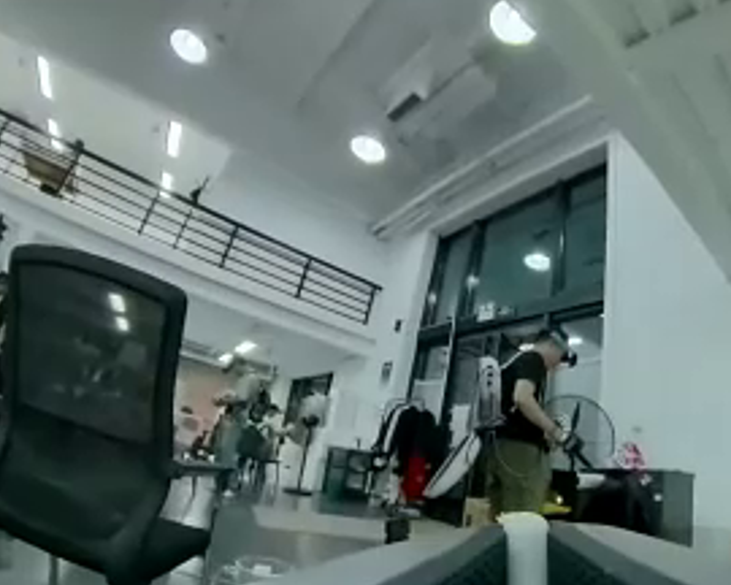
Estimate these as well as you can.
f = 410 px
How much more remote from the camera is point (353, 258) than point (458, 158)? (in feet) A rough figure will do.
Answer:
Close to 4 feet.
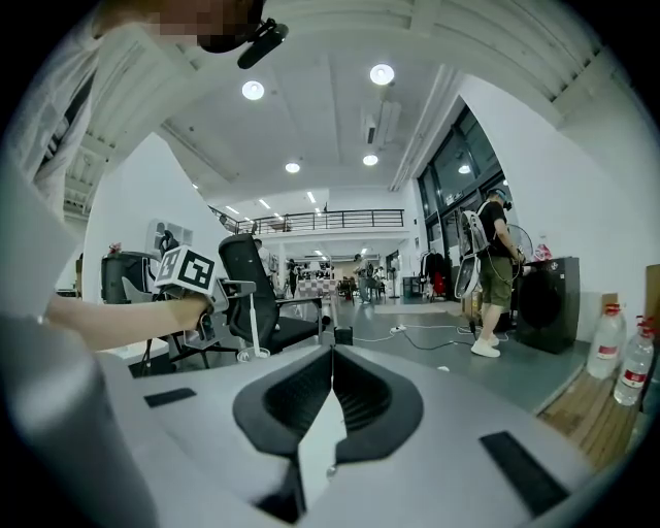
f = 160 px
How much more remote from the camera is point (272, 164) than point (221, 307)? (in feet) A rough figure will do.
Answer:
Close to 17 feet.
